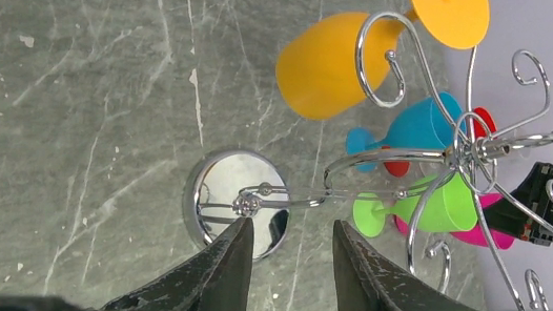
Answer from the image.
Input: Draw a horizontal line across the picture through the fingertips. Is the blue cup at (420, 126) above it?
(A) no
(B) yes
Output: B
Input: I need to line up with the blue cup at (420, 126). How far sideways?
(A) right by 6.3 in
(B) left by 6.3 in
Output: A
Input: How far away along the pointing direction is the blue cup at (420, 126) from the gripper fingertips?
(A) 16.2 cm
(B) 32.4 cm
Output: B
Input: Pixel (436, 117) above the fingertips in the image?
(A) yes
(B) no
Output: A
